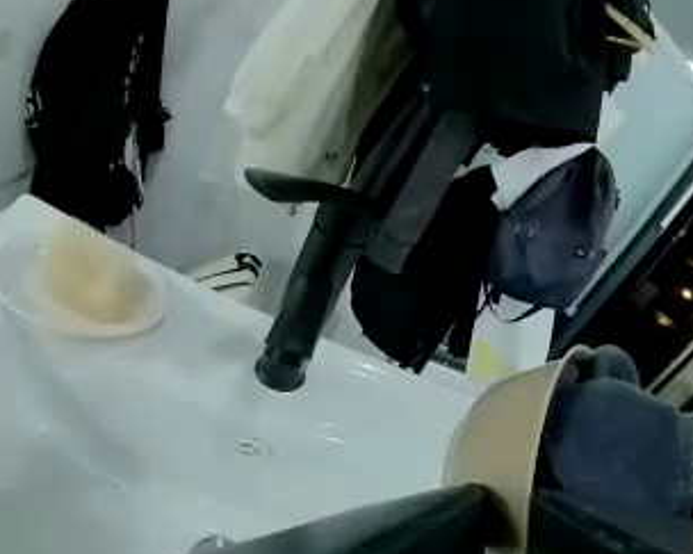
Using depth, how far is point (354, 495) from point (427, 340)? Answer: My estimate is 60.2 cm.
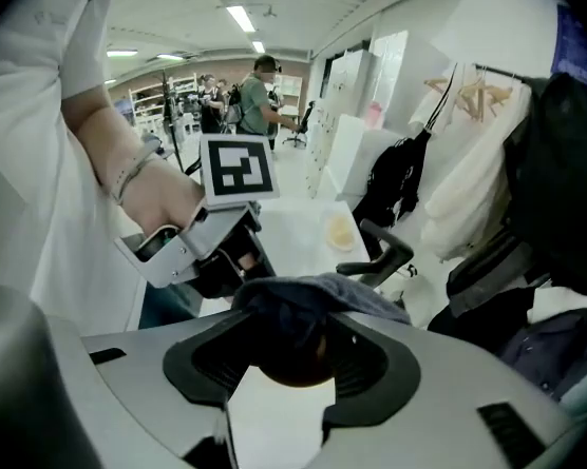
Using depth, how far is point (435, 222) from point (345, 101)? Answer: My estimate is 125.0 cm.
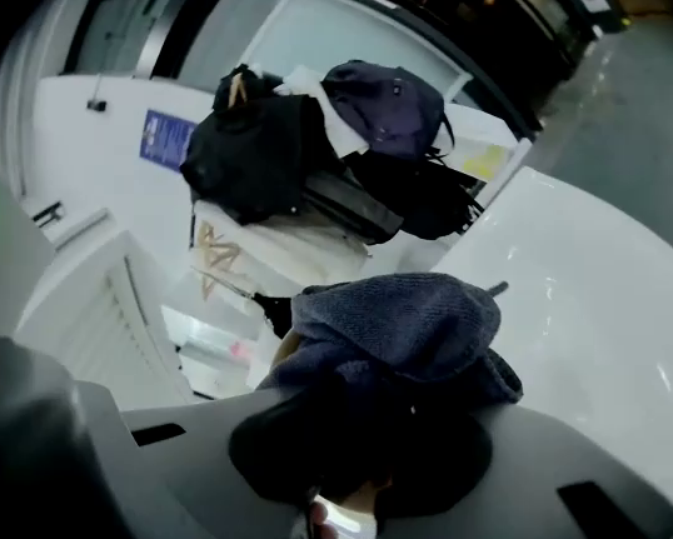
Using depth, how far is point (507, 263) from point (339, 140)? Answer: My estimate is 54.9 cm.
